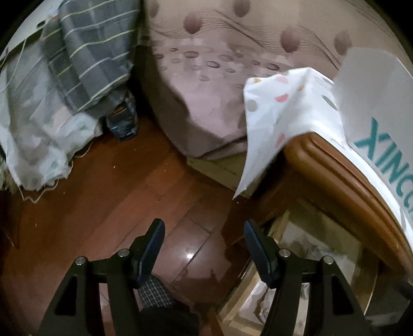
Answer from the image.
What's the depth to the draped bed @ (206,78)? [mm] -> 407
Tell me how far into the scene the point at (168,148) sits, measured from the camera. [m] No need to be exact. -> 0.69
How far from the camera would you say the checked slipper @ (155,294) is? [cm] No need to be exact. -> 34
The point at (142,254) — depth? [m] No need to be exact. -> 0.07
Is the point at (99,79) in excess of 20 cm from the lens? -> Yes
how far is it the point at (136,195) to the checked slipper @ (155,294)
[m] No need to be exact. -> 0.37
